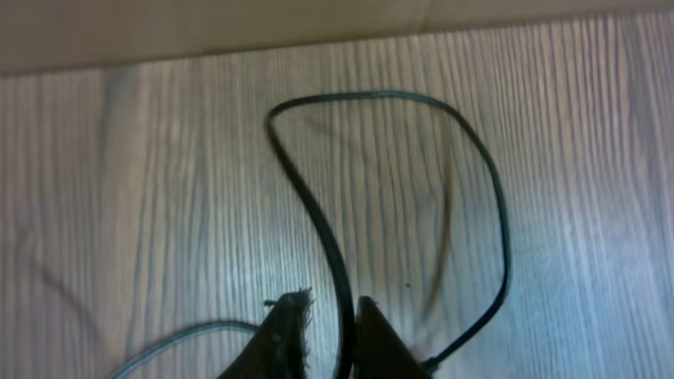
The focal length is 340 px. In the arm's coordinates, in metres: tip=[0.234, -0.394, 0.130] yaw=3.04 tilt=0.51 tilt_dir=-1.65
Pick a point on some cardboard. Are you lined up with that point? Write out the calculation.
Cardboard: pixel (59, 33)
Where the gripper would land: (336, 255)
Error right in the picture ≈ -0.167 m
Error up in the picture ≈ 0.135 m
Picture right, in the arm's axes = (cos(yaw), sin(yaw)) = (cos(3.04), sin(3.04)) = (-0.995, 0.101)
Picture up, in the arm's axes = (-sin(yaw), cos(yaw)) = (-0.101, -0.995)
Move = error right · picture right + error up · picture up = -0.167 · (-0.995, 0.101) + 0.135 · (-0.101, -0.995) = (0.153, -0.151) m
New position = tip + move = (0.234, -0.394) + (0.153, -0.151) = (0.387, -0.545) m
Length of the move = √(0.153² + (-0.151)²) = 0.215 m
Lined up (within 0.02 m)? 0.215 ≥ 0.02, so no
